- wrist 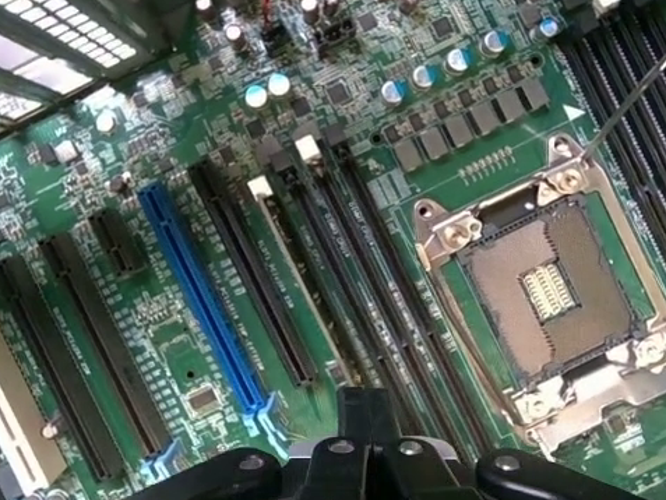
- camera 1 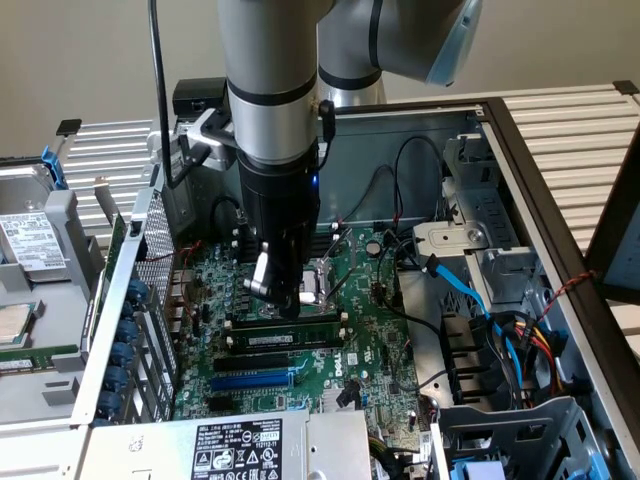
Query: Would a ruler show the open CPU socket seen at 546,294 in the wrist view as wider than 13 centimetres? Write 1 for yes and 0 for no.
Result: 0
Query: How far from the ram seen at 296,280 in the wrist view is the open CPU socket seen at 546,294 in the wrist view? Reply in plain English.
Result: Approximately 9.4 centimetres.
